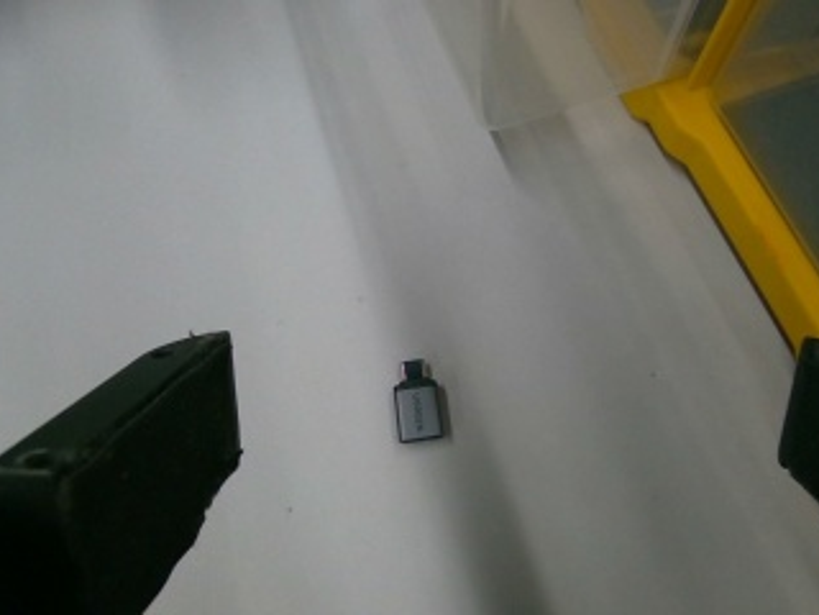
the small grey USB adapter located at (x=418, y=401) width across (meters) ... 0.014
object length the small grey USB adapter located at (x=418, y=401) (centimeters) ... 2.5
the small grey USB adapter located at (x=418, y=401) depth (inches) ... 7.1
